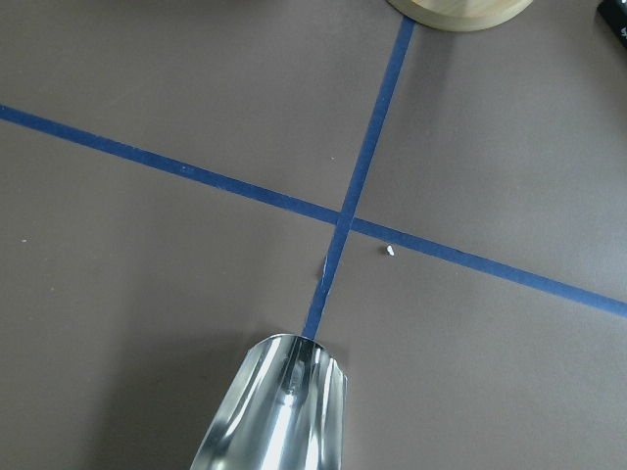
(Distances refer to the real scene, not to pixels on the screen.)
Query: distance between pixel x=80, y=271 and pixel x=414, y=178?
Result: It comes to 25.1 centimetres.
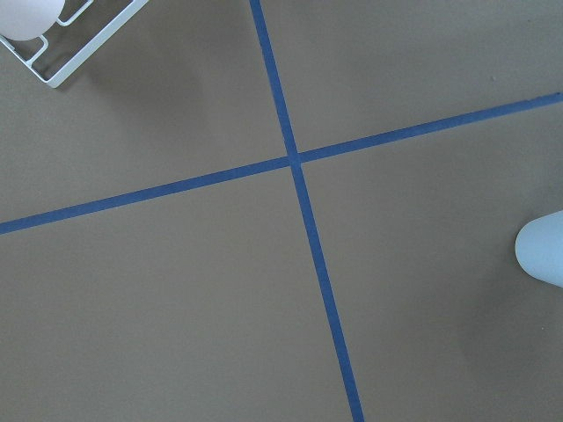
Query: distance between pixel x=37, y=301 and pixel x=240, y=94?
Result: It comes to 26.4 centimetres.
